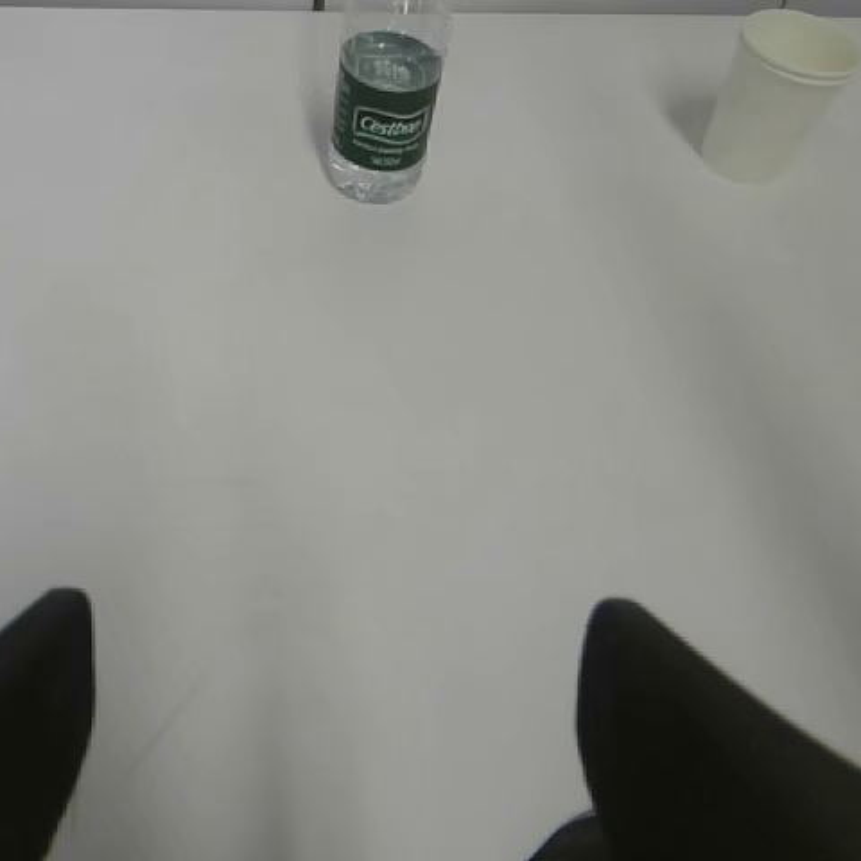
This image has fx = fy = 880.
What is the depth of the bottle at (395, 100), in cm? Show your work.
Actual size ~ 5.9 cm
Edge pixels: (333, 94), (435, 105)
Apparent size = sqrt((435 - 333)**2 + (105 - 94)**2) = 103 px
Distance from the camera = focal length * actual size / apparent size = 880 * 5.9 / 103 = 50.4 cm
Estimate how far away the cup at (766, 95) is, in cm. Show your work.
Actual size ~ 6.4 cm
Edge pixels: (723, 80), (824, 115)
Apparent size = sqrt((824 - 723)**2 + (115 - 80)**2) = 107 px
Distance from the camera = focal length * actual size / apparent size = 880 * 6.4 / 107 = 52.6 cm
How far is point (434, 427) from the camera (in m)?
0.439
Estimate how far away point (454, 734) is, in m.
0.345
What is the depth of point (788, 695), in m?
0.364
